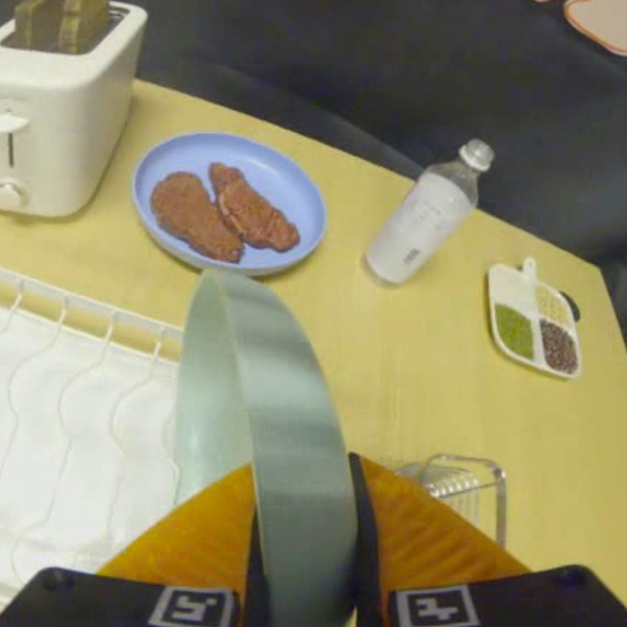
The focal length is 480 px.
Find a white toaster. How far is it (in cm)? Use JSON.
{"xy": [42, 99], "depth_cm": 28.3}
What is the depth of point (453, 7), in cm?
52.7
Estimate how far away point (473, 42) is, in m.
0.564
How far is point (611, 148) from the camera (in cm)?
62.9
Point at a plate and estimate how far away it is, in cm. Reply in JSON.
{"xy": [185, 154], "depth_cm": 49.6}
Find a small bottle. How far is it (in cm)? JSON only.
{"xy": [443, 198], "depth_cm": 40.8}
